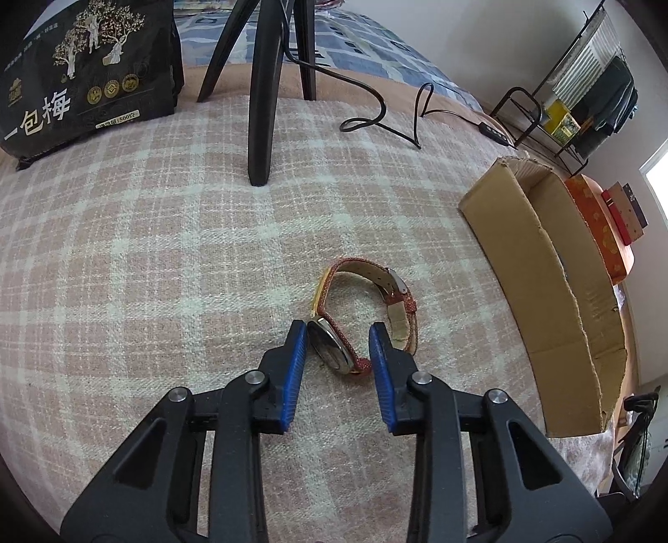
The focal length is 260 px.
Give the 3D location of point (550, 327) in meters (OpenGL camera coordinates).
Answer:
(0.161, -0.048, -0.138)

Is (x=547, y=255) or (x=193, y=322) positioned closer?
(x=193, y=322)

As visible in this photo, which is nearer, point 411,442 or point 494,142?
point 411,442

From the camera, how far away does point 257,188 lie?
0.160m

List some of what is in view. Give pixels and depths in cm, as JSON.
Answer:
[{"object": "watch", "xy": [332, 346], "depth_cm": 11.3}]

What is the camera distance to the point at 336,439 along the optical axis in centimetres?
10.7

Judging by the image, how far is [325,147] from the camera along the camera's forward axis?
0.194 metres

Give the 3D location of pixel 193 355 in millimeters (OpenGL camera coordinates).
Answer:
(-69, -44, -106)

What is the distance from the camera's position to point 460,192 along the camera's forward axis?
22.4 centimetres

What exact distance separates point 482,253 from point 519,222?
49mm

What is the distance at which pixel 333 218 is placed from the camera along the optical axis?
0.163 m

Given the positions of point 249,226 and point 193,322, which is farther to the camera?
point 249,226

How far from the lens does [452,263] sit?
0.584ft

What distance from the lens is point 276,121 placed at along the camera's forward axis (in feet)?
0.636

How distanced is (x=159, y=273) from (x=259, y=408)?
3.81 inches

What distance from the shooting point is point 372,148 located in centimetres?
21.0

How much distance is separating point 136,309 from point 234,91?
220 mm

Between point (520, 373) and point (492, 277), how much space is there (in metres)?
0.085
